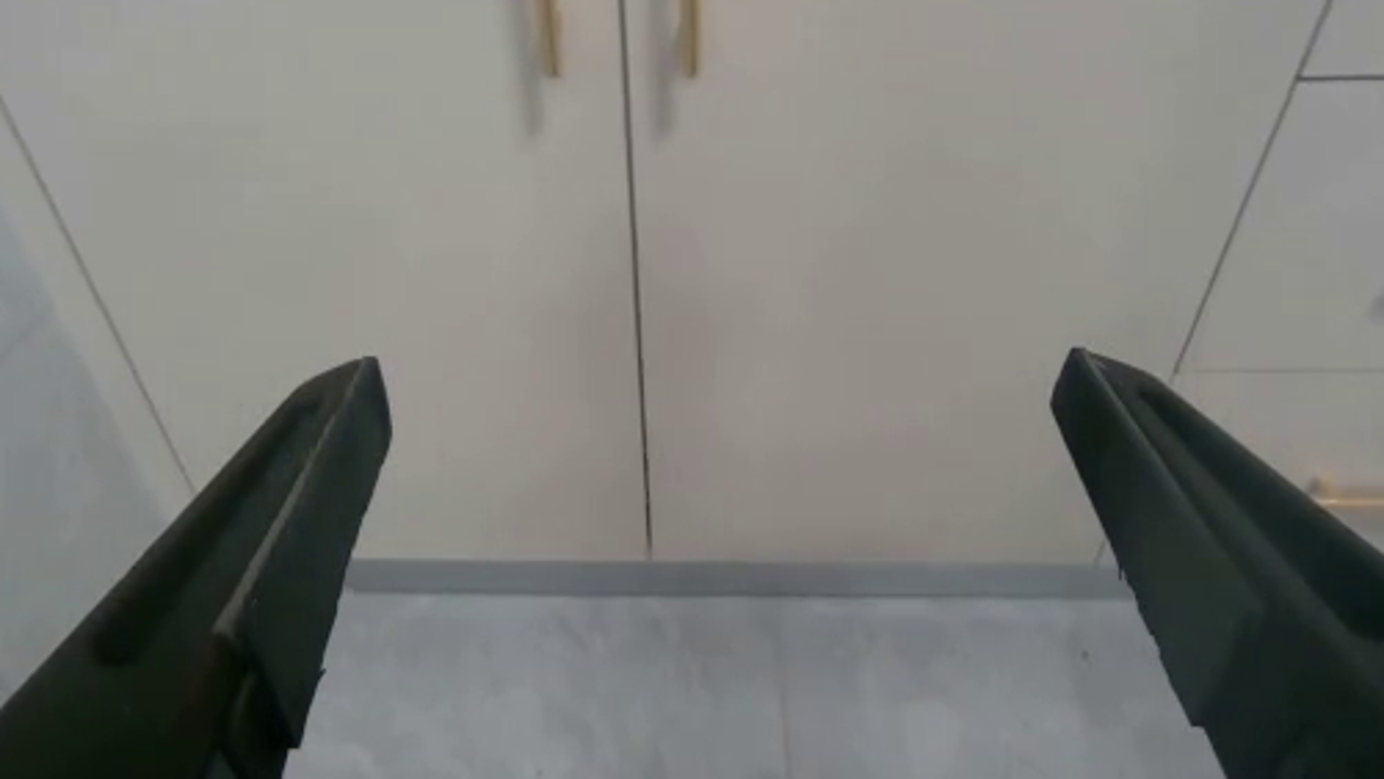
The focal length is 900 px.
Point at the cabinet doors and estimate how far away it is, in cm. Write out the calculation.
Location: (885, 194)
Opposite edges: (642, 240), (1219, 240)
Span in pixels = 1219 - 642 = 577 px
True span: about 39.1 cm
Depth = focal length * true span / span in pixels = 900 * 39.1 / 577 = 61.0 cm
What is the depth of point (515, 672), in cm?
86.5
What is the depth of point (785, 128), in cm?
55.9
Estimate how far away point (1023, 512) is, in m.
0.772
